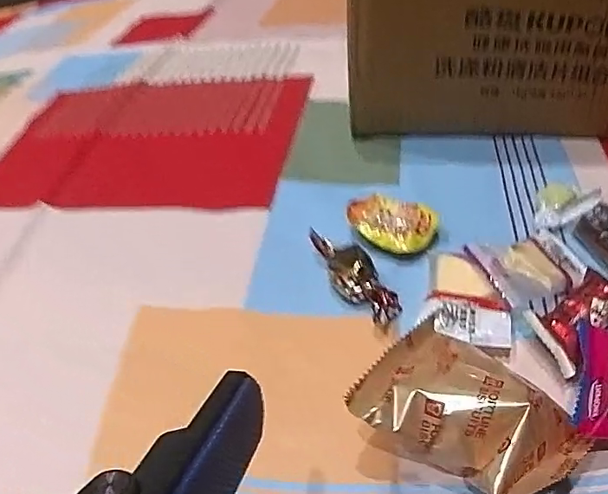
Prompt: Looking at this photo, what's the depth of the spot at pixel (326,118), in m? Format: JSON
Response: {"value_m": 0.372}

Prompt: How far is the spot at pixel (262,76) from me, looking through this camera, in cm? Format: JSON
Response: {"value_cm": 43.3}

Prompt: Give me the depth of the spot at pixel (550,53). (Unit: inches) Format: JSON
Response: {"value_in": 11.3}

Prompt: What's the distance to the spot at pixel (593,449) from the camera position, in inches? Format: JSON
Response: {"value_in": 6.9}

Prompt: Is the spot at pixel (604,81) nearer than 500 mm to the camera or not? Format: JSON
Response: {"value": true}

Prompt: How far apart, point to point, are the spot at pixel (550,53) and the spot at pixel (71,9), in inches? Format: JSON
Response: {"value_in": 27.6}

